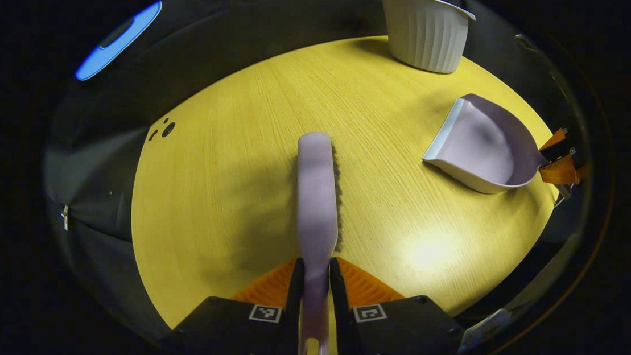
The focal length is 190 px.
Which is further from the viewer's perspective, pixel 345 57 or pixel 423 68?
pixel 345 57

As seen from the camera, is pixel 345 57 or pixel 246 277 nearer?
pixel 246 277

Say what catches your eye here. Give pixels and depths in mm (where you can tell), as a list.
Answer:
- white ribbed garbage bin (425, 36)
- dustpan (483, 147)
- yellow table (221, 186): 234 mm
- lilac broom (317, 198): 142 mm

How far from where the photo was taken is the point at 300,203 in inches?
5.70

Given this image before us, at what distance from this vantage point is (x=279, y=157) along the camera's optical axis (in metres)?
0.238

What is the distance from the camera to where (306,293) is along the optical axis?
0.113 meters

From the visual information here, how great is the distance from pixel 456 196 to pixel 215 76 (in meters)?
0.566

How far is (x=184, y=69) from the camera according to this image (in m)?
0.266

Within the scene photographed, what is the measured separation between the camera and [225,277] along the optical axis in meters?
0.175

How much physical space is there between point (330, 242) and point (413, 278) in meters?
0.112

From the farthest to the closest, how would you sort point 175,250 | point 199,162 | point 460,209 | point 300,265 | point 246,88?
point 246,88 > point 199,162 > point 175,250 > point 460,209 > point 300,265

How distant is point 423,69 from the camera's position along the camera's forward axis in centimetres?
29.3

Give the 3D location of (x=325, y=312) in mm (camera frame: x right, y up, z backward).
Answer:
(8, -122, -108)

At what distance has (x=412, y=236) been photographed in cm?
16.5

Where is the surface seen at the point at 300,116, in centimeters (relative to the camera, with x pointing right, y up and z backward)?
(-2.3, 10.7, -26.7)

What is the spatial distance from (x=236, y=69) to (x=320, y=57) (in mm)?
218

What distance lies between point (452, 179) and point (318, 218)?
18.1 centimetres

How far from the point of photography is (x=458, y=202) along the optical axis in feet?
0.553
